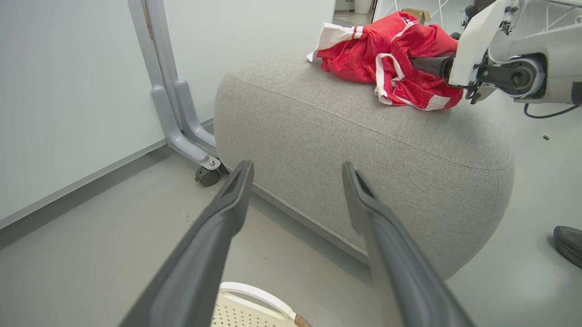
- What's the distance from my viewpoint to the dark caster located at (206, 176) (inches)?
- I'd estimate 25.7 in.
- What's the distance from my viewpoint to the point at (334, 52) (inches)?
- I'd estimate 15.3 in.
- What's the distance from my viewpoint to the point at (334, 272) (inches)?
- I'd estimate 20.2 in.
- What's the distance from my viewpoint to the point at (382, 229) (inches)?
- I'd estimate 3.1 in.
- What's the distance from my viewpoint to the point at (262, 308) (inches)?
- I'd estimate 13.5 in.
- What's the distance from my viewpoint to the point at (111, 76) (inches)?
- I'd estimate 20.1 in.
